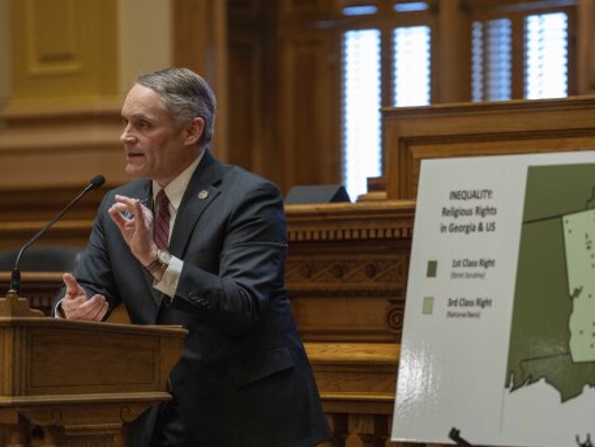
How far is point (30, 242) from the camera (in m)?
5.681
